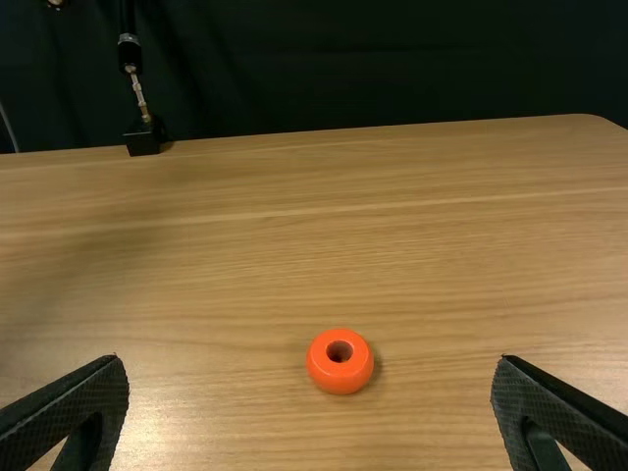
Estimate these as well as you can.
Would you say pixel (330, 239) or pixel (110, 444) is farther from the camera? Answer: pixel (330, 239)
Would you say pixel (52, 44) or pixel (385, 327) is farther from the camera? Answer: pixel (52, 44)
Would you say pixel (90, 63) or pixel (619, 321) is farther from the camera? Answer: pixel (90, 63)
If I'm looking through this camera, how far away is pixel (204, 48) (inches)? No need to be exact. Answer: 25
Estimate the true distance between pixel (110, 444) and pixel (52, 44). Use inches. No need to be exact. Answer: 30
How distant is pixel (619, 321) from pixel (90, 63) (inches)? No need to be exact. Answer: 32
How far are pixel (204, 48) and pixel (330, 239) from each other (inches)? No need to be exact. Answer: 19
